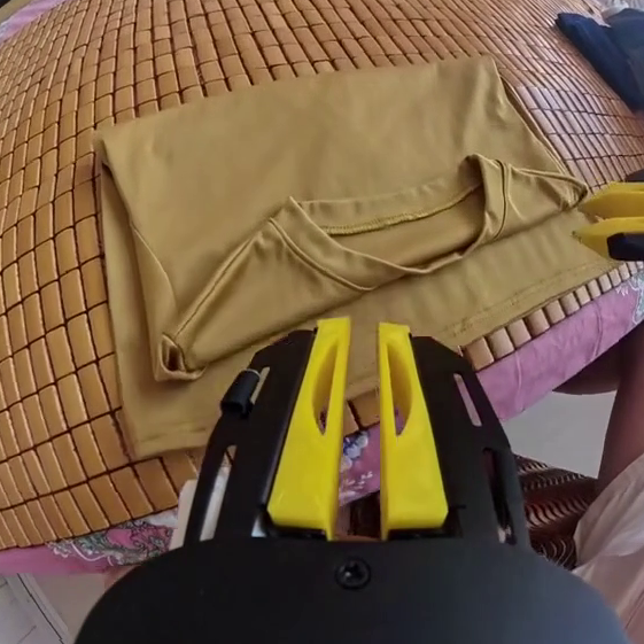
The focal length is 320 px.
### How far apart are the spot at 282,575 and the spot at 216,114 in real space, point to point in centimeters? A rough figure will do. Leave out the unit.
32

### the spot at 455,225 or the spot at 282,575 nearer to camera
spot at 282,575

### The spot at 511,359 is how far from the camera in centimeters? A rough figure will do. Leave out the unit.
23

### Tell me the distance from the viewpoint to the spot at 310,108. Give it in centimeters. A rough figure will do. Leave out the unit.
26

### Range to the spot at 573,191 in centimeters? A rough figure will do. Leave out the unit.
25

### How far back from the lens is the spot at 216,114 in centimeters? A rough figure will do. Leave out the unit.
25

### From the camera, how far is the spot at 209,61 in centimeters? A rough figure will do. Leave out the unit.
27

### I'd like to know the distance between the spot at 310,108 and the spot at 573,191. Give it in centimeters. A rough figure will do. Leave out the unit.
27

